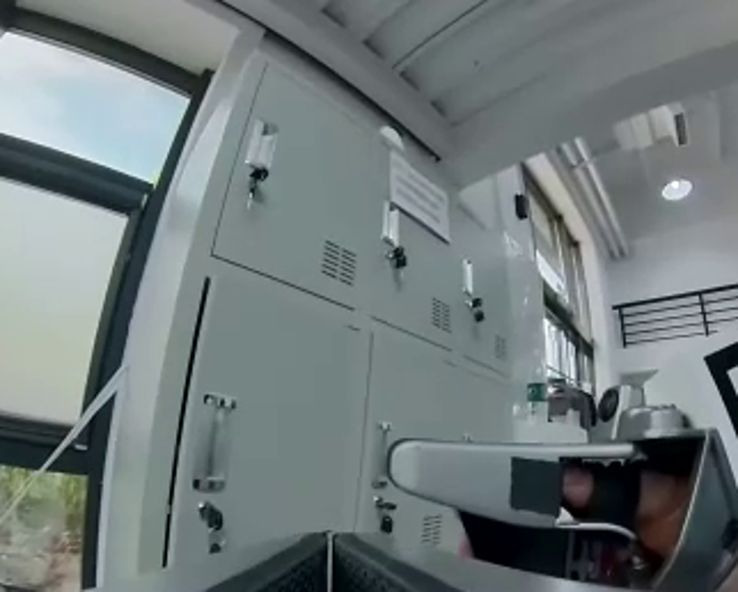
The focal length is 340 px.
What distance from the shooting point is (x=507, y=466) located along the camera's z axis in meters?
0.123

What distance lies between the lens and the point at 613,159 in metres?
4.506

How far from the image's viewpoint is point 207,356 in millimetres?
370

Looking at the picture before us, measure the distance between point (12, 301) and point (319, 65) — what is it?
1.540 meters

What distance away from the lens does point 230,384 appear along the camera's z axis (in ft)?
1.245

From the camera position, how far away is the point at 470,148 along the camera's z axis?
6.129ft

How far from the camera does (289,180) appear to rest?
0.549m

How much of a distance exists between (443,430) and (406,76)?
1769 mm

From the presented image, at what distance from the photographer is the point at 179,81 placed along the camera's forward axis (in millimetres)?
1276

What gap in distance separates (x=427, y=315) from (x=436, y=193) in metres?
0.339

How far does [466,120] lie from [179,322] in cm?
203.8

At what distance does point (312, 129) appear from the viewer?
621 millimetres

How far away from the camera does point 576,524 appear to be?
0.108 metres

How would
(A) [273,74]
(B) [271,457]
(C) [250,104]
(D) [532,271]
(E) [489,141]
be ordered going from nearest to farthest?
(B) [271,457], (C) [250,104], (A) [273,74], (D) [532,271], (E) [489,141]

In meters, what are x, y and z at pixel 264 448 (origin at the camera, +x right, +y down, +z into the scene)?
(-0.127, 0.186, 0.384)

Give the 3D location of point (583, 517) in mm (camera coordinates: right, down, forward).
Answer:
(89, 83, 111)

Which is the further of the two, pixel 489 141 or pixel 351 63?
pixel 489 141

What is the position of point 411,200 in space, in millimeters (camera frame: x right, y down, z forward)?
(95, -212, 782)

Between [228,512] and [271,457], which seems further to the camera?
[271,457]

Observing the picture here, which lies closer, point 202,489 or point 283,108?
point 202,489

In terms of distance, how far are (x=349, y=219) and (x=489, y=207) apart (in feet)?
6.610

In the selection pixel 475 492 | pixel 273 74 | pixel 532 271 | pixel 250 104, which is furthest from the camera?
pixel 532 271

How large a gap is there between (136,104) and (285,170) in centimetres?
112.5
